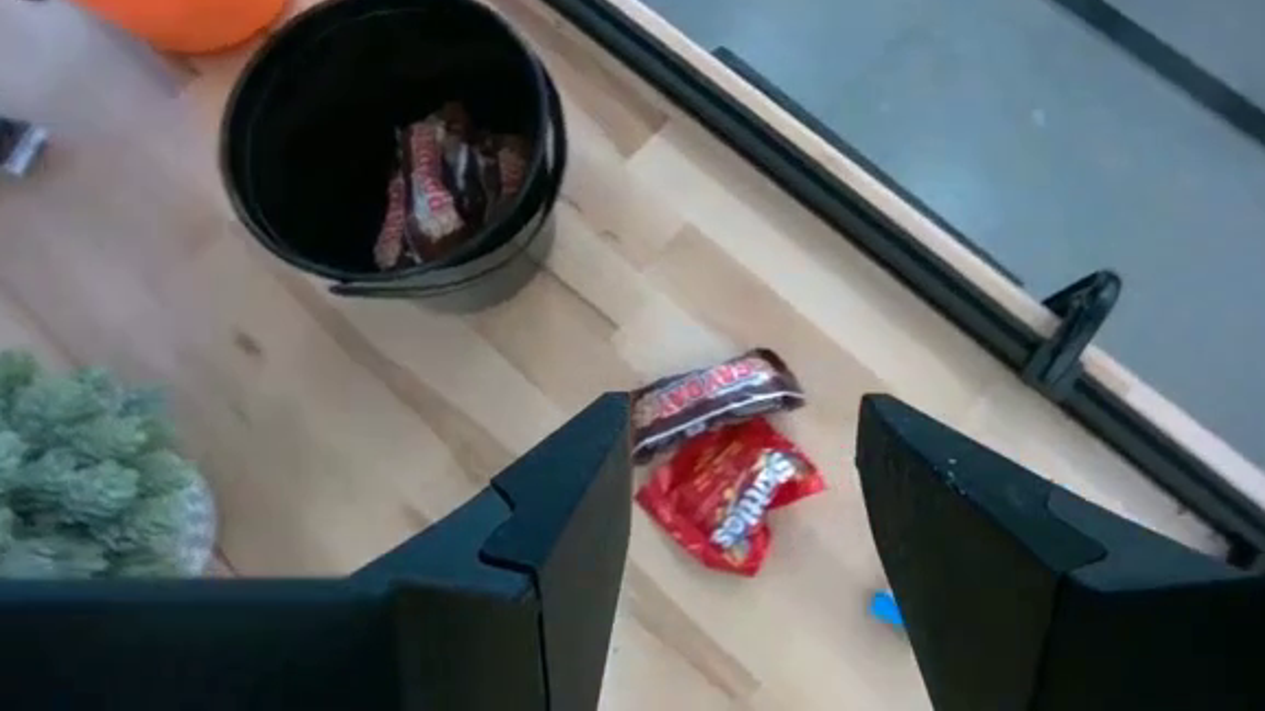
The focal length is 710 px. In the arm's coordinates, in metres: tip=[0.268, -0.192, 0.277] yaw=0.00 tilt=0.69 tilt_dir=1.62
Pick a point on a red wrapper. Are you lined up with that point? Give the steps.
Red wrapper: at (736, 473)
Spot straight below the gripper: (738, 517)
Error right in the picture ≈ 0.000 m
Error up in the picture ≈ 0.022 m
Picture right, in the arm's axes = (cos(yaw), sin(yaw)) = (cos(0.00), sin(0.00)) = (1.000, 0.000)
Picture up, in the arm's axes = (-sin(yaw), cos(yaw)) = (0.000, 1.000)
Move = error right × picture right + error up × picture up = 0.000 × (1.000, 0.000) + 0.022 × (0.000, 1.000) = (0.000, 0.022) m
Goal = tip + move = (0.268, -0.192) + (0.000, 0.022) = (0.268, -0.170) m
Distance to move = √(0.000² + 0.022²) = 0.022 m
Lined up (within 0.02 m)? 0.022 ≥ 0.02, so no
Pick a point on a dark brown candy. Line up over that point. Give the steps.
Dark brown candy: at (697, 401)
Spot straight below the gripper: (738, 517)
Error right in the picture ≈ -0.021 m
Error up in the picture ≈ 0.057 m
Picture right, in the arm's axes = (cos(yaw), sin(yaw)) = (cos(0.00), sin(0.00)) = (1.000, 0.000)
Picture up, in the arm's axes = (-sin(yaw), cos(yaw)) = (0.000, 1.000)
Move = error right × picture right + error up × picture up = -0.021 × (1.000, 0.000) + 0.057 × (0.000, 1.000) = (-0.021, 0.057) m
Goal = tip + move = (0.268, -0.192) + (-0.021, 0.057) = (0.247, -0.135) m
Distance to move = √((-0.021)² + 0.057²) = 0.061 m
Lined up to begin with (within 0.02 m)? 0.061 ≥ 0.02, so no
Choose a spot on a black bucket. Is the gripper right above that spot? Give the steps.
Black bucket: at (397, 51)
Spot straight below the gripper: (738, 517)
Error right in the picture ≈ -0.172 m
Error up in the picture ≈ 0.223 m
Picture right, in the arm's axes = (cos(yaw), sin(yaw)) = (cos(0.00), sin(0.00)) = (1.000, 0.000)
Picture up, in the arm's axes = (-sin(yaw), cos(yaw)) = (0.000, 1.000)
Move = error right × picture right + error up × picture up = -0.172 × (1.000, 0.000) + 0.223 × (0.000, 1.000) = (-0.172, 0.223) m
Goal = tip + move = (0.268, -0.192) + (-0.172, 0.223) = (0.096, 0.031) m
Distance to move = √((-0.172)² + 0.223²) = 0.282 m
Lined up (within 0.02 m)? 0.282 ≥ 0.02, so no
